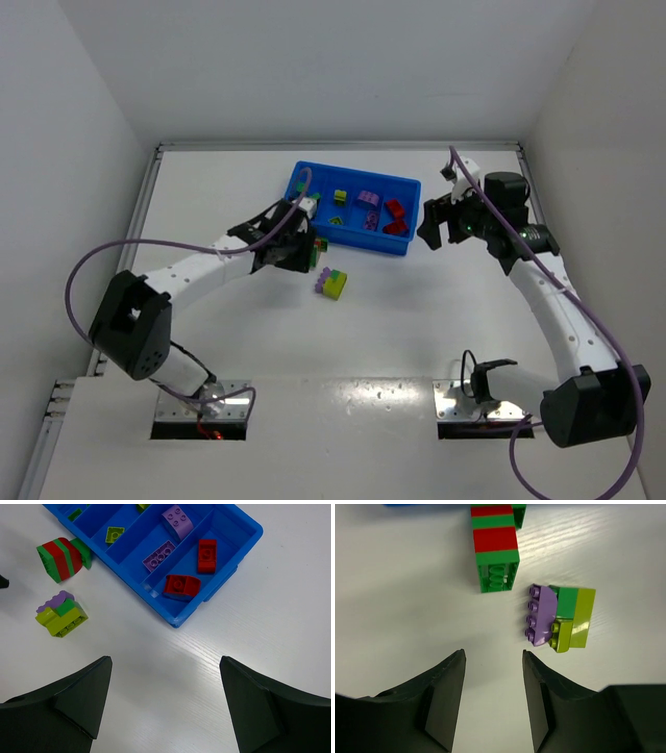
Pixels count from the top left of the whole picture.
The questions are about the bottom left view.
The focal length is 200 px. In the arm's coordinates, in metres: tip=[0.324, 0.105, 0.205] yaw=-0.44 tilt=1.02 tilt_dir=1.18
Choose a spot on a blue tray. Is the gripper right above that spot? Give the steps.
Blue tray: at (251, 530)
Spot straight below the gripper: (175, 662)
Gap right in the image ≈ 0.120 m
Gap up in the image ≈ 0.195 m
Image right, in the arm's axes = (cos(yaw), sin(yaw)) = (cos(-0.44), sin(-0.44)) = (0.905, -0.426)
Image up, in the arm's axes = (-sin(yaw), cos(yaw)) = (0.426, 0.905)
Move = gap right × image right + gap up × image up = 0.120 × (0.905, -0.426) + 0.195 × (0.426, 0.905) = (0.192, 0.125) m
Goal = tip + move = (0.324, 0.105) + (0.192, 0.125) = (0.516, 0.230) m
Distance to move = √(0.192² + 0.125²) = 0.229 m
Lined up (within 0.02 m)? 0.229 ≥ 0.02, so no
